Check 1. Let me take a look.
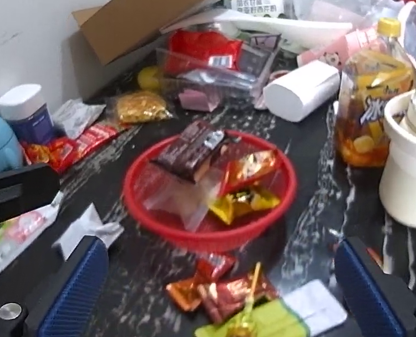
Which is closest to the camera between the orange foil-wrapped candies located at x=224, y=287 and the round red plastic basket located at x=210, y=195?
orange foil-wrapped candies
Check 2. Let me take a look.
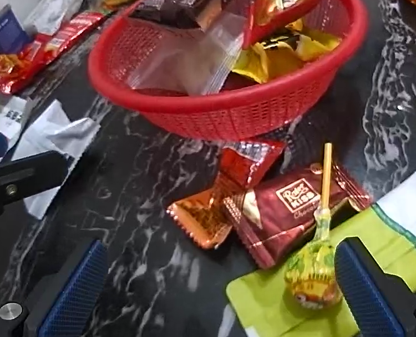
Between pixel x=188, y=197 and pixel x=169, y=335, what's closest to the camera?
pixel x=169, y=335
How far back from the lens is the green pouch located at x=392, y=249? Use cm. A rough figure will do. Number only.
14
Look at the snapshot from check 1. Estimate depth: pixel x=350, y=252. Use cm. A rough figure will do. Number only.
10
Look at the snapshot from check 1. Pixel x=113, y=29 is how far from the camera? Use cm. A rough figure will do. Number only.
52
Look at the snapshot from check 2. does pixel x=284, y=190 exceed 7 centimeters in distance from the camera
yes
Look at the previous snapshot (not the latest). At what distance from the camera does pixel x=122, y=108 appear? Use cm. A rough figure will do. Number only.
56
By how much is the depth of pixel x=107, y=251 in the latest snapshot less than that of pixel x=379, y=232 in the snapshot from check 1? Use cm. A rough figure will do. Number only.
16
